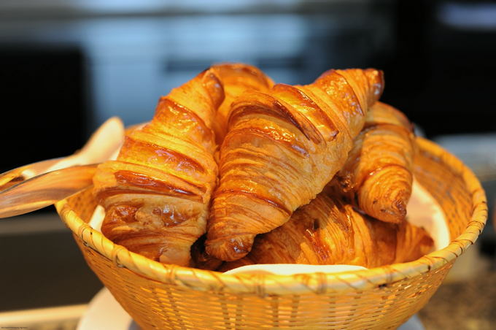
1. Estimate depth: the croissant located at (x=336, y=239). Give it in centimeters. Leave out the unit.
56.0
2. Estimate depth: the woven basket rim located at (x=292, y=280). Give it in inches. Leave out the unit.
18.7
